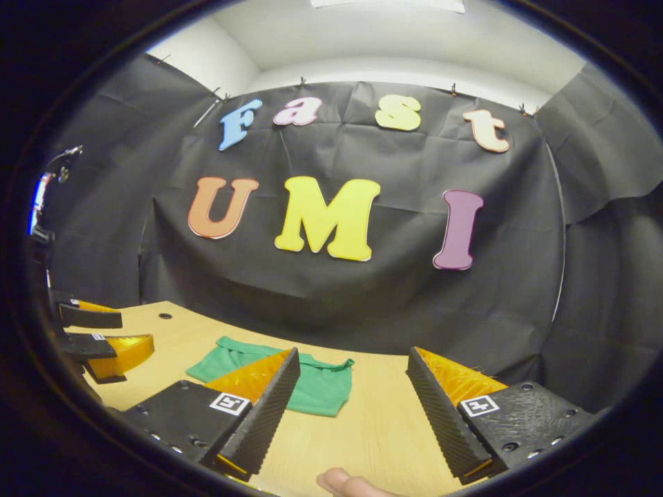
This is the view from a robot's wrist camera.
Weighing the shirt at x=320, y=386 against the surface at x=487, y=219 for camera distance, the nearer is the shirt at x=320, y=386.
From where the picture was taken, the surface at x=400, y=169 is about 0.719 metres away.
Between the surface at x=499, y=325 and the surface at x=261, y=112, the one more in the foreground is the surface at x=499, y=325.
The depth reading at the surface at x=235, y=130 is 0.917 metres.
